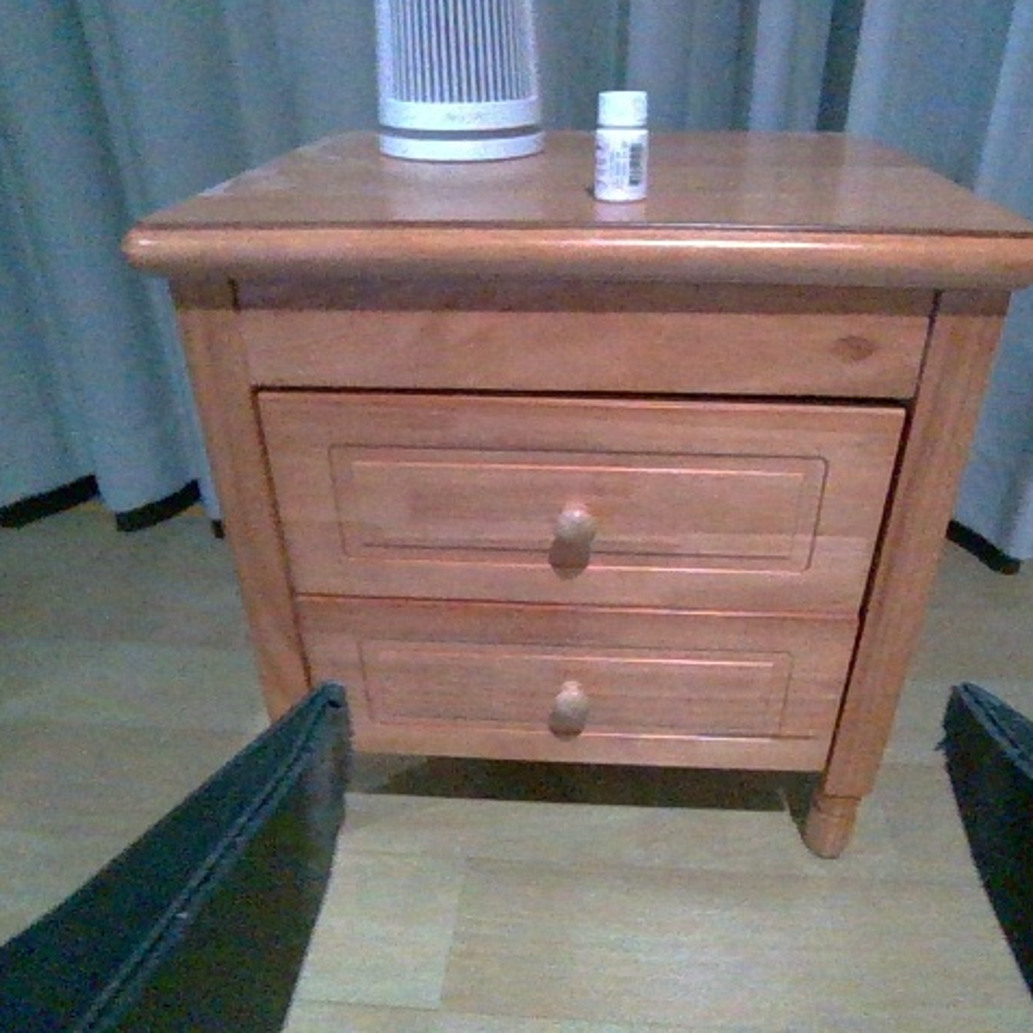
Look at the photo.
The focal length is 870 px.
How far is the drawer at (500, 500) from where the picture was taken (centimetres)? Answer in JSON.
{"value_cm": 53.6}

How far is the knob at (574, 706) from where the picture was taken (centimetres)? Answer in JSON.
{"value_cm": 61.5}

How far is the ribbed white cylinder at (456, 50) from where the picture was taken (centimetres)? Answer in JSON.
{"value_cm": 59.5}

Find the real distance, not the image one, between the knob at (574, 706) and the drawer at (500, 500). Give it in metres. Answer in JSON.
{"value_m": 0.171}

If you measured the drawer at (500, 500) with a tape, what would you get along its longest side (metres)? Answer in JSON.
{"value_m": 0.374}

